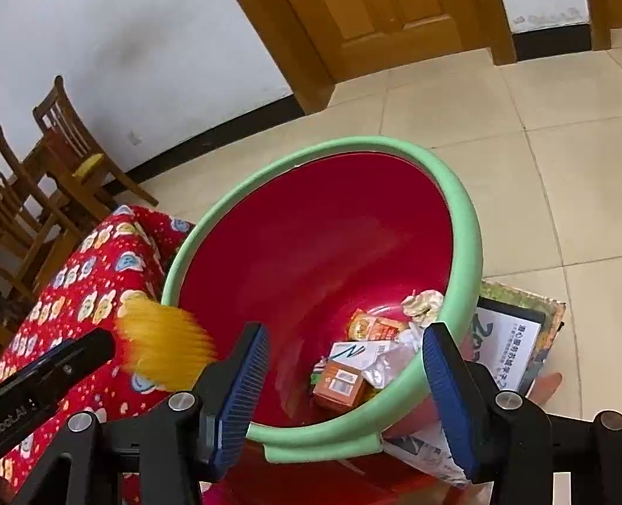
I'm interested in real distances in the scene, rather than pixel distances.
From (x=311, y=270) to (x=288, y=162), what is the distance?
5.06 inches

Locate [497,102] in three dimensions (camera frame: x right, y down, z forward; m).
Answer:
(0.627, -0.514, 1.051)

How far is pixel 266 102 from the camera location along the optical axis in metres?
1.64

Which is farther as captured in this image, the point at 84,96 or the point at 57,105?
the point at 84,96

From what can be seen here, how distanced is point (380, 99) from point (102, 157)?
52.94 inches

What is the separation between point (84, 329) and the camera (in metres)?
0.30

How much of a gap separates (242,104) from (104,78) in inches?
34.84

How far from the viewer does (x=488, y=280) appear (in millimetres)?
722

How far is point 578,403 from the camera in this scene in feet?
1.55

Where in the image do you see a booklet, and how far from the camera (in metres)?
(511, 340), 0.361 metres

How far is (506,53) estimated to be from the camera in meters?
1.13

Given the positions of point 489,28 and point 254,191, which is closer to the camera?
point 254,191

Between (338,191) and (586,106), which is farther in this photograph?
(586,106)

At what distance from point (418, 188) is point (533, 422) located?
225 mm

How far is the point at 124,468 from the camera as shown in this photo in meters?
0.07

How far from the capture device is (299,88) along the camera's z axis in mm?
1531

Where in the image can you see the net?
(163,343)

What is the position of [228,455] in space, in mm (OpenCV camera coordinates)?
(-20, 46, 73)

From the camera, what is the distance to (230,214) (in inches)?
12.93
